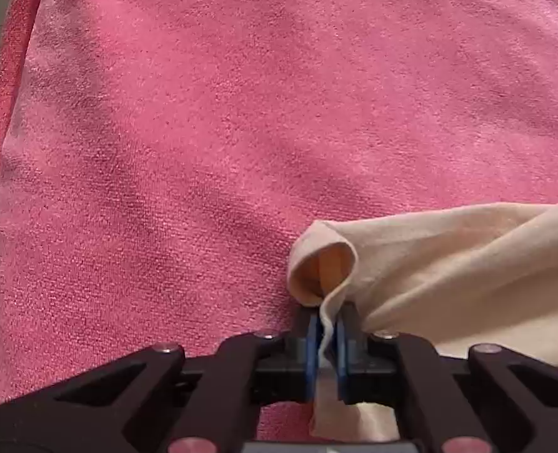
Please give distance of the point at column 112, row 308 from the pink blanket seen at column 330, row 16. 14.6 centimetres
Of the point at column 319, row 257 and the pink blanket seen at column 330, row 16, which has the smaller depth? the point at column 319, row 257
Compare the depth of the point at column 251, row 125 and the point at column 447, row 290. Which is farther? the point at column 251, row 125
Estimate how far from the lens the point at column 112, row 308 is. 15.4 centimetres
